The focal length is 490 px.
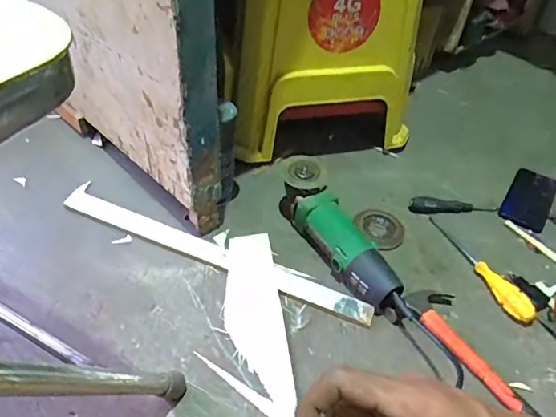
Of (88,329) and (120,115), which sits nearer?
(88,329)

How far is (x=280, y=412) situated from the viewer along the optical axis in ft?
1.843

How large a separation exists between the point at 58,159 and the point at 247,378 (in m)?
0.518

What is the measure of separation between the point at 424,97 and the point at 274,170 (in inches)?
18.54

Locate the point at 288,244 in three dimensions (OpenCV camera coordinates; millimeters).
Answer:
(16, 55, 757)

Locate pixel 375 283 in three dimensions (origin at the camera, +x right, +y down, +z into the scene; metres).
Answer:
(0.132, 0.102, 0.662)

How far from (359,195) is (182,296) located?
367mm

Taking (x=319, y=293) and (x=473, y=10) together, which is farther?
(x=473, y=10)

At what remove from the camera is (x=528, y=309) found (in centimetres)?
68.9

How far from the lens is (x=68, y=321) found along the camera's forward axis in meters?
0.621

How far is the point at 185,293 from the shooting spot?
0.673m

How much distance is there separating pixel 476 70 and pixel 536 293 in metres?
0.675

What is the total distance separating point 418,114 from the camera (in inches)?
45.42

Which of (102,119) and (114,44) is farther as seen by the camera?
(102,119)

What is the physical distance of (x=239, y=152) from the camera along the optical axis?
855 mm

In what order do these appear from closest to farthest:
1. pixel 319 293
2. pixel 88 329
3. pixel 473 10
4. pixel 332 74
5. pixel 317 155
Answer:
pixel 88 329 → pixel 319 293 → pixel 332 74 → pixel 317 155 → pixel 473 10

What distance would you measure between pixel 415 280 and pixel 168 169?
0.401 m

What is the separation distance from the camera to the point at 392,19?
78.0 cm

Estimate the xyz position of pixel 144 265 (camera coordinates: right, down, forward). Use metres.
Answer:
(-0.191, 0.081, 0.694)

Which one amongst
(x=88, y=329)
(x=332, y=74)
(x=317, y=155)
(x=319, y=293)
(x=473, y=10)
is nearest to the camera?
(x=88, y=329)

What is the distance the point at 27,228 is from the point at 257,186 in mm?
364

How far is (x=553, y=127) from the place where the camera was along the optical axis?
4.051 feet

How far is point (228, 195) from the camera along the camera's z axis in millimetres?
792
